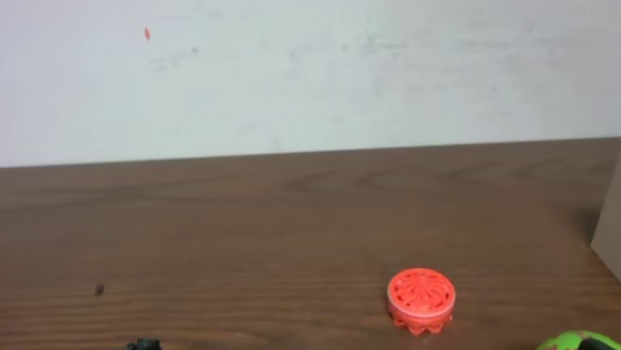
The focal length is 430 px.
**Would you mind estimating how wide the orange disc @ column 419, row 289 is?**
about 5.0 centimeters

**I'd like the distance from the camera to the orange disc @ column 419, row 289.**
about 33.3 centimeters

